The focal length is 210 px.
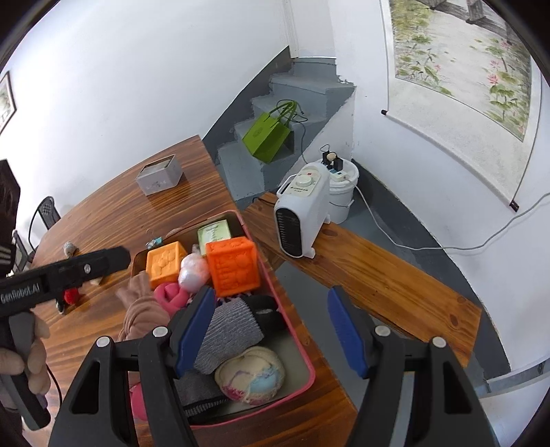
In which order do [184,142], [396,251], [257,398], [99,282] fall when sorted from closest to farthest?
[257,398]
[99,282]
[184,142]
[396,251]

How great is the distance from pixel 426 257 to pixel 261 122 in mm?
1236

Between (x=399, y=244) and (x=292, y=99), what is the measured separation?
4.135 feet

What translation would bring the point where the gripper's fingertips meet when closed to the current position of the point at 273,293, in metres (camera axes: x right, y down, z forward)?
(0.001, 0.021, 0.073)

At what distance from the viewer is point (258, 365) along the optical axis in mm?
162

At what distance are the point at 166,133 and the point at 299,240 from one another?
1739 mm

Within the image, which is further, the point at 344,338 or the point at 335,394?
the point at 335,394

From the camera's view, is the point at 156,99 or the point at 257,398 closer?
the point at 257,398

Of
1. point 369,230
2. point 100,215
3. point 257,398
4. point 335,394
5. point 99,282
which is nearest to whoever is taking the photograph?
point 257,398

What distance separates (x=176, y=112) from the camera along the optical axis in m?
1.508

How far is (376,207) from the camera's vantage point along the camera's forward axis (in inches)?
49.20

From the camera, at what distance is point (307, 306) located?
0.965 m

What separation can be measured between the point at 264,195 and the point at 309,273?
16.43 inches

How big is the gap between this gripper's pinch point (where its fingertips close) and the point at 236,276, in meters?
0.105

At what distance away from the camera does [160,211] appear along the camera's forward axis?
435mm

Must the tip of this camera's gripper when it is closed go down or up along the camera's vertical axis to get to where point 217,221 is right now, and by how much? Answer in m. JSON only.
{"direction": "up", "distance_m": 0.055}

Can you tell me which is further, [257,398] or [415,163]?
[415,163]

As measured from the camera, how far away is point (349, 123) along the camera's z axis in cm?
113.4

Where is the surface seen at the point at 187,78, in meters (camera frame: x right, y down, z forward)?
(-0.701, -1.325, 1.326)

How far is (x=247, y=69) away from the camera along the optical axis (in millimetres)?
1438

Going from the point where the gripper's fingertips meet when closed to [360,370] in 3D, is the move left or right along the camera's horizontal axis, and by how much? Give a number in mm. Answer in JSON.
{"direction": "right", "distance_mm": 33}

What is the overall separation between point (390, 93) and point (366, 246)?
30.24 inches

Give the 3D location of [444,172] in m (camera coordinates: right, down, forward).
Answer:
(0.740, -0.262, 0.640)

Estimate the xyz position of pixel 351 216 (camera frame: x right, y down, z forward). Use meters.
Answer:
(0.532, -0.116, 1.310)

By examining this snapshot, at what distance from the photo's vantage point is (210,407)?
16.3cm

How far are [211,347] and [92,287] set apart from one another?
1.189 ft

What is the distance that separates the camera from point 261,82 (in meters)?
1.559
